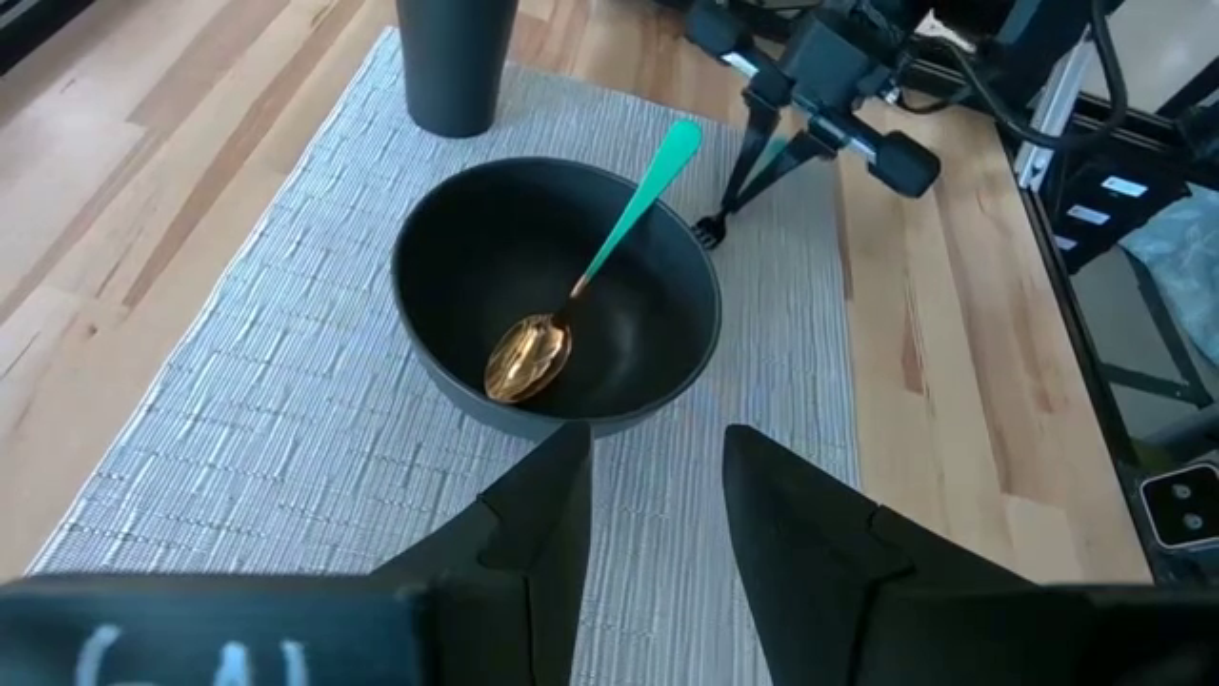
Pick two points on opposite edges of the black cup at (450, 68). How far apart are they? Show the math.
Actual size ≈ 6.1 cm
Edge pixels: (404, 68), (501, 68)
Apparent size = 501 − 404 = 97 px
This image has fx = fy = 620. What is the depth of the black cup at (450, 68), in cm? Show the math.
Depth = focal length × actual size / apparent size = 620 × 6.1 / 97 = 39.0 cm
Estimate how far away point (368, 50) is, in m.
0.45
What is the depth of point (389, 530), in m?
0.28
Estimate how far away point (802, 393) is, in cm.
38.3
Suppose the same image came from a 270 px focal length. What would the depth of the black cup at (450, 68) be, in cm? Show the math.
Depth = focal length × actual size / apparent size = 270 × 6.1 / 97 = 17.0 cm
